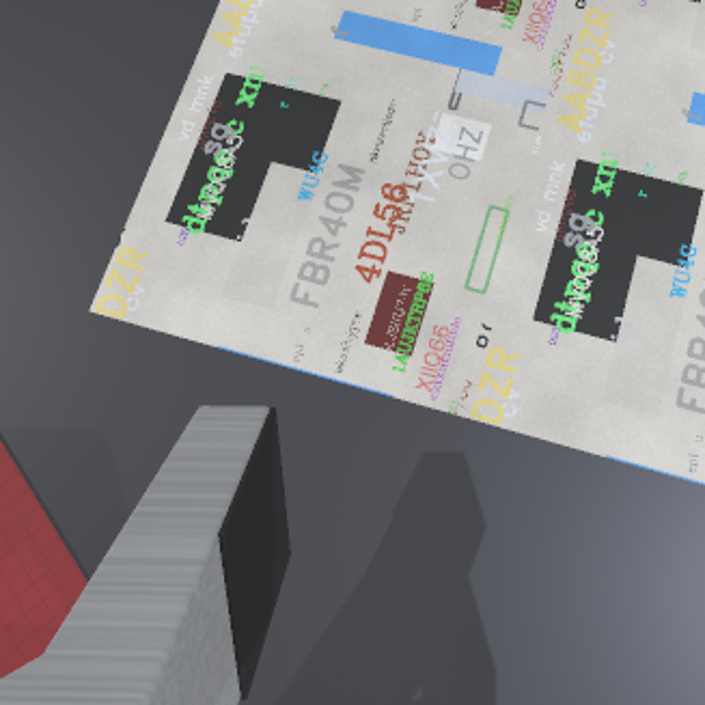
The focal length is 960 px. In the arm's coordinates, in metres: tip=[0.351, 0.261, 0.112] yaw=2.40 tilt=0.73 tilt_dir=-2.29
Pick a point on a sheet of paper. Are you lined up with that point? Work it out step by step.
Sheet of paper: pixel (628, 162)
Going straight down, the gripper lands at: (548, 529)
Offset right in the picture ≈ 0.027 m
Offset up in the picture ≈ 0.116 m
Picture right, in the arm's axes = (cos(yaw), sin(yaw)) = (cos(2.40), sin(2.40)) = (-0.737, 0.675)
Picture up, in the arm's axes = (-sin(yaw), cos(yaw)) = (-0.675, -0.737)
Move = offset right × picture right + offset up × picture up = 0.027 × (-0.737, 0.675) + 0.116 × (-0.675, -0.737) = (-0.098, -0.067) m
Goal = tip + move = (0.351, 0.261) + (-0.098, -0.067) = (0.253, 0.194) m
Distance to move = √((-0.098)² + (-0.067)²) = 0.119 m
Lined up (within 0.02 m)? 0.119 ≥ 0.02, so no
